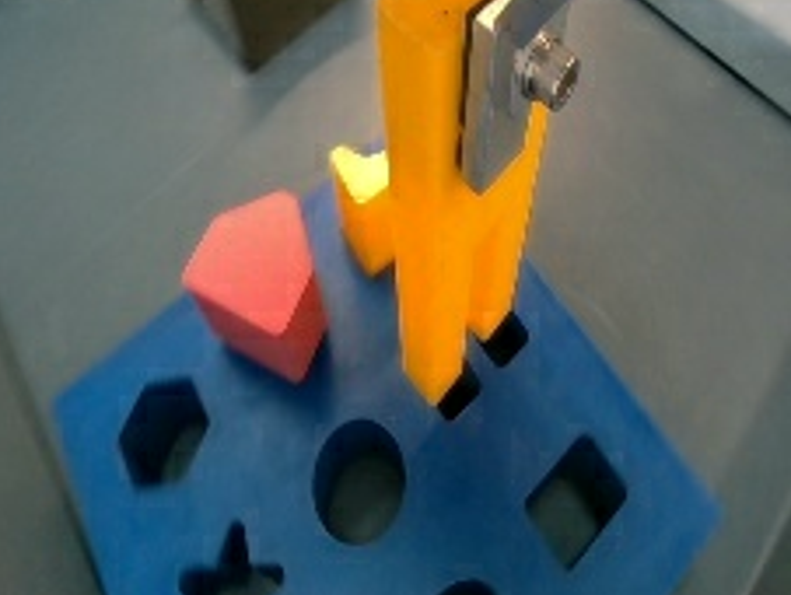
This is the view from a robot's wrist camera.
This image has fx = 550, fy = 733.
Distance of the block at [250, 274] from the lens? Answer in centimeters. 23.8 cm.
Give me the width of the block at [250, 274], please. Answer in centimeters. 5.2 cm.
